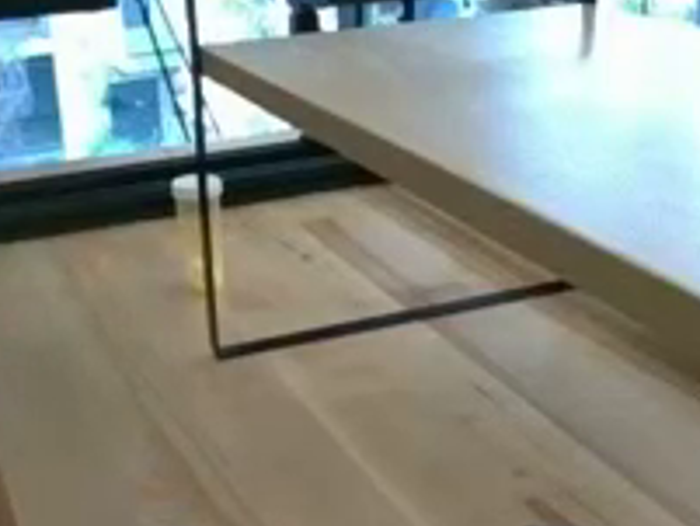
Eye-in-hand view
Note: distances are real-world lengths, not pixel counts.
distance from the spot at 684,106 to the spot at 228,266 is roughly 349 millimeters
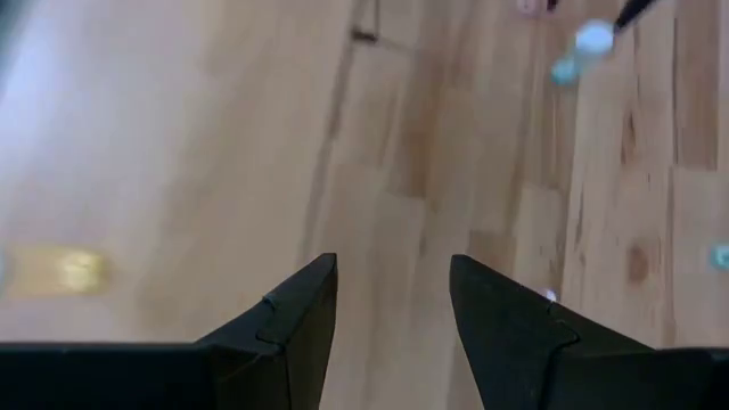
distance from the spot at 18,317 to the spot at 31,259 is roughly 52 millimeters
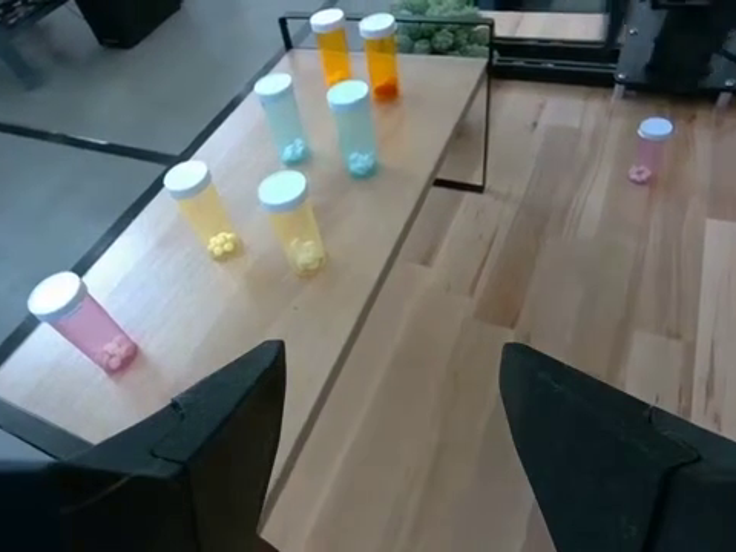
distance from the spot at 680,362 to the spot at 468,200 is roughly 247 millimeters
